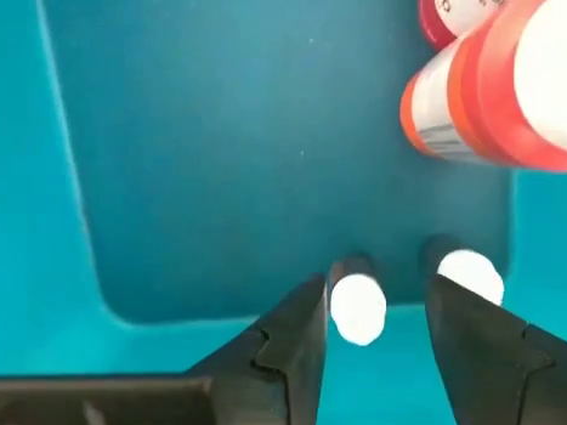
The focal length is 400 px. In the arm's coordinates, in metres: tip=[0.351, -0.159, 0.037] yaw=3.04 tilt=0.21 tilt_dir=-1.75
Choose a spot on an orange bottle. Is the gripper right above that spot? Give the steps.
Orange bottle: at (526, 103)
Where the gripper would land: (372, 275)
Offset right in the image: about 0.021 m
Offset up in the image: about 0.044 m
Image right, in the arm's axes = (cos(yaw), sin(yaw)) = (cos(3.04), sin(3.04)) = (-0.995, 0.101)
Image up, in the arm's axes = (-sin(yaw), cos(yaw)) = (-0.101, -0.995)
Move = offset right * image right + offset up * image up = 0.021 * (-0.995, 0.101) + 0.044 * (-0.101, -0.995) = (-0.025, -0.042) m
New position = tip + move = (0.351, -0.159) + (-0.025, -0.042) = (0.326, -0.201) m
Length of the move = sqrt((-0.025)^2 + (-0.042)^2) = 0.049 m
Lined up (within 0.02 m)? 0.049 >= 0.02, so no
